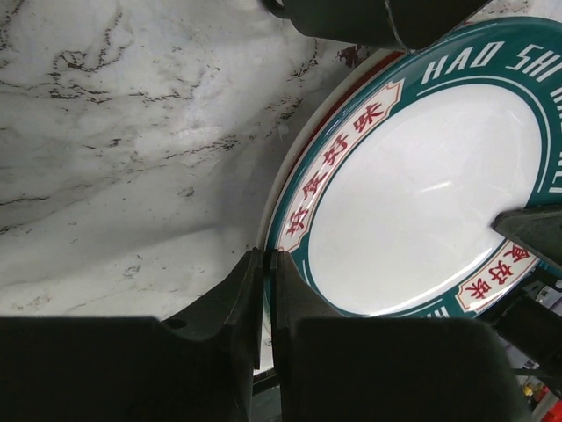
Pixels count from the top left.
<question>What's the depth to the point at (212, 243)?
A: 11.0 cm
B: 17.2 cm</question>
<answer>B</answer>
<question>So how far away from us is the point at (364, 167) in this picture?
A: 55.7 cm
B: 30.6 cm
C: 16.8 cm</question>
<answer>C</answer>
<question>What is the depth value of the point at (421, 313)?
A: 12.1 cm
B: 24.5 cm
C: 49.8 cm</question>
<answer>B</answer>
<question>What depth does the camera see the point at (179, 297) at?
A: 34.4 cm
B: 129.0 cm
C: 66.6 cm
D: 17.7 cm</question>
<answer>D</answer>
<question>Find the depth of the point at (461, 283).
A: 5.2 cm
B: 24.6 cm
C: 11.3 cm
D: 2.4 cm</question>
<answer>B</answer>
